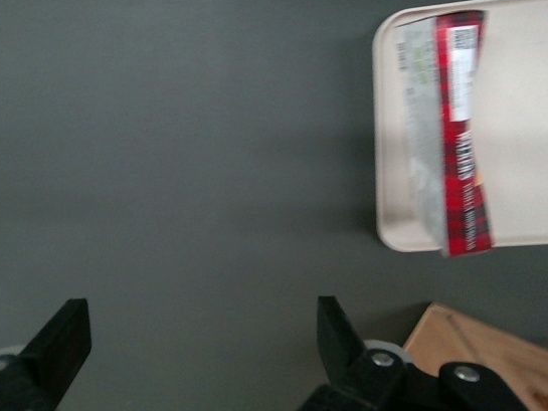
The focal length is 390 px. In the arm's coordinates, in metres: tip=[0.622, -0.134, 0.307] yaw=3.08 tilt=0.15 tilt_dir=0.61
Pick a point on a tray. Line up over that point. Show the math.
Tray: pixel (517, 110)
Going straight down, the gripper lands at: (247, 153)
Gap right in the picture: about 0.284 m
Gap up in the picture: about 0.050 m
Picture right, in the arm's axes = (cos(yaw), sin(yaw)) = (cos(3.08), sin(3.08)) = (-0.998, 0.062)
Picture up, in the arm's axes = (-sin(yaw), cos(yaw)) = (-0.062, -0.998)
Move = gap right * picture right + gap up * picture up = 0.284 * (-0.998, 0.062) + 0.050 * (-0.062, -0.998) = (-0.287, -0.032) m
Target = tip + move = (0.622, -0.134) + (-0.287, -0.032) = (0.335, -0.166) m
Distance to move = sqrt((-0.287)^2 + (-0.032)^2) = 0.289 m
Already lined up (within 0.02 m)? 0.289 >= 0.02, so no
